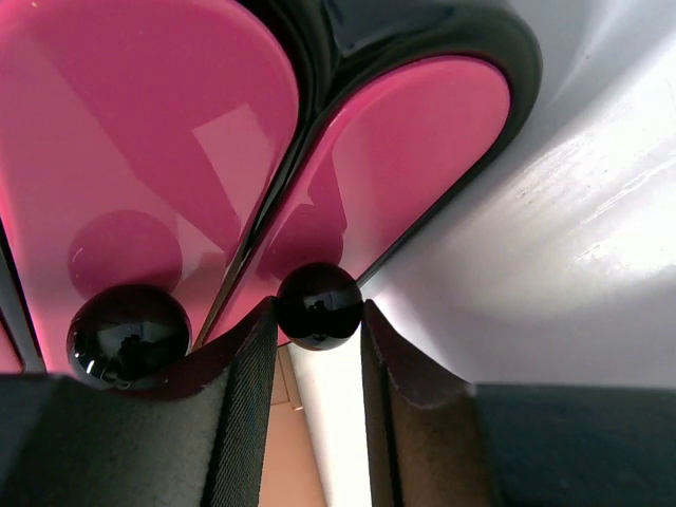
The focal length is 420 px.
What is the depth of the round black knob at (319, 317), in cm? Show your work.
Actual span ≈ 2.9 cm
Opposite edges: (319, 263), (319, 349)
Span in the image = 349 − 263 = 86 px
Distance from the camera = focal length × actual span / span in the image = 420 × 2.9 / 86 = 14.2 cm
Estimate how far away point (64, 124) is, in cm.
6.7
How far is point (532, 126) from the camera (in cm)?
10.8
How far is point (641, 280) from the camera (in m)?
0.087
